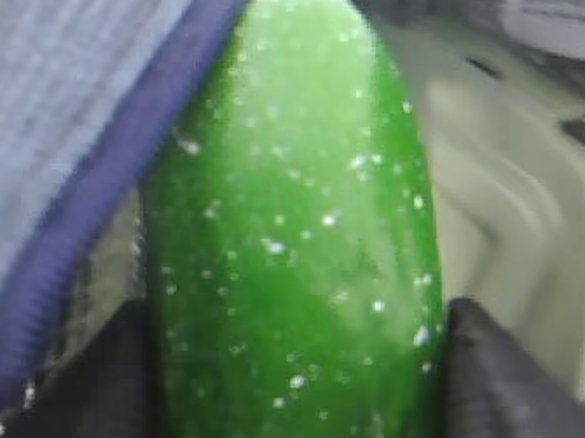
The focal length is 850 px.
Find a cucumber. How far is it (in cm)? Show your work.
Pixel: (292, 316)
Opposite edges: (153, 315), (441, 301)
Size in the image = √((441 − 153)² + (315 − 301)²) = 288 px
Physical size ≈ 3.5 cm
Distance = focal length × physical size ÷ size in the image = 850 × 3.5 ÷ 288 = 10.3 cm
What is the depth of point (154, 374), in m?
0.102
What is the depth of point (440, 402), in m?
0.103
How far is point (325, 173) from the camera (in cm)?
9.8
